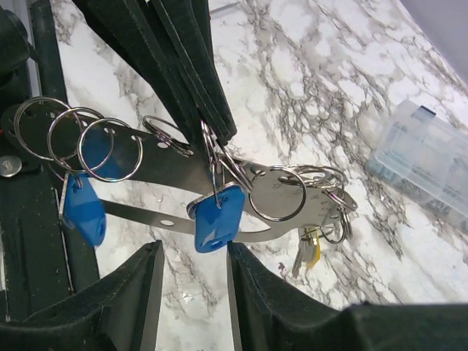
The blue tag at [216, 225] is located 1.0 inches from the end effector's fingertips.
